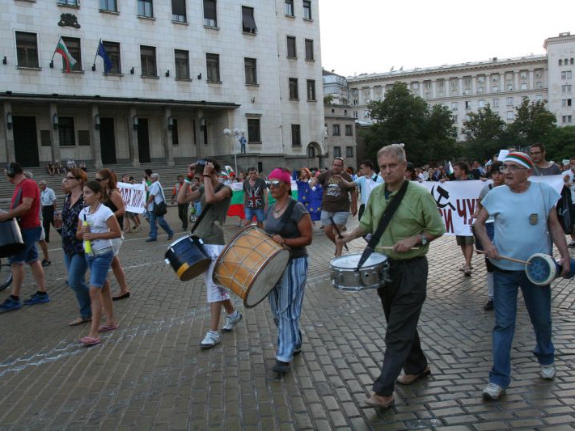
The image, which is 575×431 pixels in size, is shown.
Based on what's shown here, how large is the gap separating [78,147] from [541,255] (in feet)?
122

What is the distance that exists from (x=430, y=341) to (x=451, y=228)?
4065 millimetres

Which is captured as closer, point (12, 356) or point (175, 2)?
point (12, 356)

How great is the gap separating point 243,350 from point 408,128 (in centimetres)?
7021

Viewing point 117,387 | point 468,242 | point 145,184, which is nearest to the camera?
point 117,387

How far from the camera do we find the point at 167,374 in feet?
15.8

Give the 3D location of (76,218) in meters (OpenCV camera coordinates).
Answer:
(-2.69, 0.04, 6.55)

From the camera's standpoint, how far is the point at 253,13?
145 feet

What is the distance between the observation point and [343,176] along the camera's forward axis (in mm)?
10397

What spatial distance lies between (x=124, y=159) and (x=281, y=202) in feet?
120

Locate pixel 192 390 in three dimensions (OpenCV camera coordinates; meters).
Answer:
(-0.81, 1.51, 4.43)

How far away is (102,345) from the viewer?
5.69 m

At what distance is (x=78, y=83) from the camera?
114ft

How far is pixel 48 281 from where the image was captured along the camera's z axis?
9.33m

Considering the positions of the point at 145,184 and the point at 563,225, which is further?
the point at 145,184

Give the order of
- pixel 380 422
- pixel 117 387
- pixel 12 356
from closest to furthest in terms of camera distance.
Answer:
pixel 380 422 → pixel 117 387 → pixel 12 356

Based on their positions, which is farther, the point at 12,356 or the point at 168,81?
the point at 168,81

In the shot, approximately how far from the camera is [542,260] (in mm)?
3937

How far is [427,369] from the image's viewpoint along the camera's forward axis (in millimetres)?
4519

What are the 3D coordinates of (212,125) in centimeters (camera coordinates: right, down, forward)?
(-636, -758, 4365)

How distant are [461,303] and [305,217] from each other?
3283 millimetres

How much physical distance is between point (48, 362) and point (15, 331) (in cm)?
151

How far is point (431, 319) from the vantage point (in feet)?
20.4
